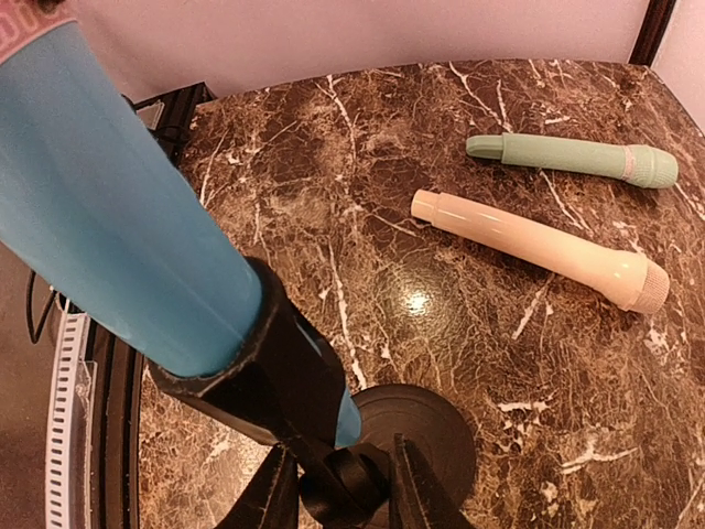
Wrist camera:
- Work out how far pixel x=321, y=403 is from the camera's viewpoint. I need it in centimeters.
- Approx. 9.3cm.
- How far back from the lens is pixel x=405, y=351? I need it in centimeters.
- Approx. 28.1cm.
- Where along the depth axis is pixel x=398, y=398, counting from the camera? I need it in centimeters.
- Approx. 25.8cm.
- Check: pixel x=308, y=211 nearer than 30cm to camera?
- Nope.
- Say the depth of pixel x=557, y=478. I need it in centimeters.
- Approx. 21.6cm.
- From the camera, how far is pixel x=412, y=255? I need it in centimeters.
- Approx. 31.7cm.
- What's the depth of pixel x=164, y=291 in this frame? I need it in centimeters.
- Approx. 6.4cm.
